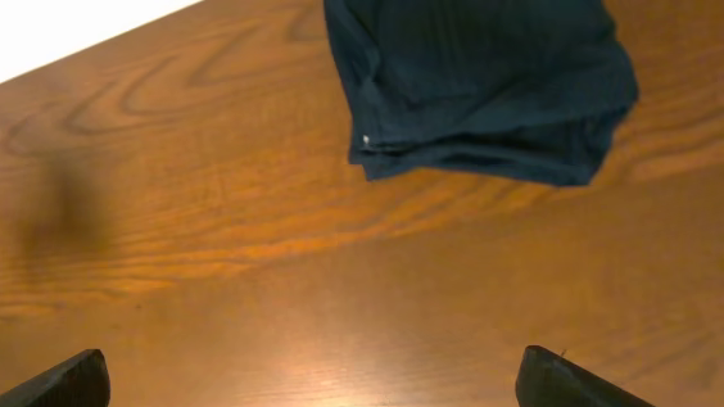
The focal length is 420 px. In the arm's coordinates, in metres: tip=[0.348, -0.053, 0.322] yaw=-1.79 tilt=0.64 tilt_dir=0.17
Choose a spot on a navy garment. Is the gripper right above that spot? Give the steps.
Navy garment: pixel (488, 82)
Going straight down, the gripper lands at: (404, 317)
Error right in the image: about 0.086 m
Error up in the image: about 0.218 m
Image right, in the arm's axes = (cos(yaw), sin(yaw)) = (cos(-1.79), sin(-1.79)) = (-0.217, -0.976)
Image up, in the arm's axes = (-sin(yaw), cos(yaw)) = (0.976, -0.217)
Move = error right * image right + error up * image up = 0.086 * (-0.217, -0.976) + 0.218 * (0.976, -0.217) = (0.194, -0.131) m
New position = tip + move = (0.348, -0.053) + (0.194, -0.131) = (0.542, -0.184) m
Length of the move = sqrt(0.194^2 + (-0.131)^2) = 0.234 m
Lined up (within 0.02 m)? 0.234 >= 0.02, so no
